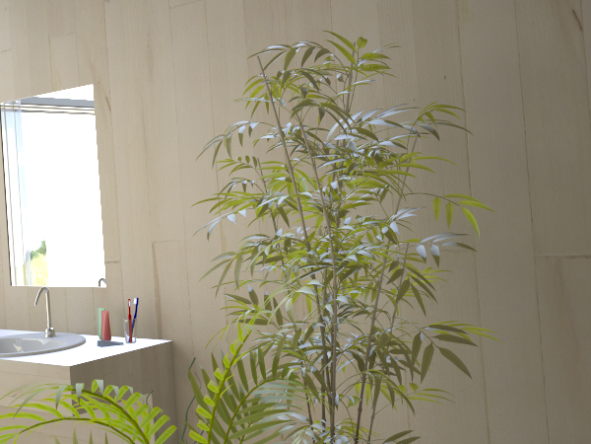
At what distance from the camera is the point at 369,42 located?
287 cm

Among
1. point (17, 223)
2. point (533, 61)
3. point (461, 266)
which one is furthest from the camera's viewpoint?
point (17, 223)

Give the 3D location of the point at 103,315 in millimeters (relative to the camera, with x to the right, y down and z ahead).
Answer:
(-768, 373, 3462)

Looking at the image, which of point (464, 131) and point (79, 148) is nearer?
point (464, 131)

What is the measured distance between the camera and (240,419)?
1.94 metres

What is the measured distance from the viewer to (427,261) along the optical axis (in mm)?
2811

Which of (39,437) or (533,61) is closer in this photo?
(533,61)

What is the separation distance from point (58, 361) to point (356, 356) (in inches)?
47.6

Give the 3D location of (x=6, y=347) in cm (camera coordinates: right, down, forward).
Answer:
(-124, 54, 369)

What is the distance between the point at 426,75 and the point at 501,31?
267 mm

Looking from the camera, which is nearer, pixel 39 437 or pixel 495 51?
pixel 495 51

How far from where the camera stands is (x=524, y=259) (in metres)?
2.64

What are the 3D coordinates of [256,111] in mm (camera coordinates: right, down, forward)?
(-141, -402, 3149)

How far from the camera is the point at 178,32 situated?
334 centimetres

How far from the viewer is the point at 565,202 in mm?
2558

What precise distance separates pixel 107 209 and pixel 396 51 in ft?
4.78

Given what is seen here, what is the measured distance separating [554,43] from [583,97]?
18 centimetres

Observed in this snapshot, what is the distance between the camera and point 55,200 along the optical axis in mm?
3811

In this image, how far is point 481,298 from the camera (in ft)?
8.92

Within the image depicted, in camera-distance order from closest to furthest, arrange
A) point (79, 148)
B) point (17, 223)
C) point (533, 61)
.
point (533, 61) < point (79, 148) < point (17, 223)

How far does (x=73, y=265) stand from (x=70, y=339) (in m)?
0.37

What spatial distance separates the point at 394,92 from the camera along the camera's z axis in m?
2.83

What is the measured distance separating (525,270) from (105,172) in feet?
5.89
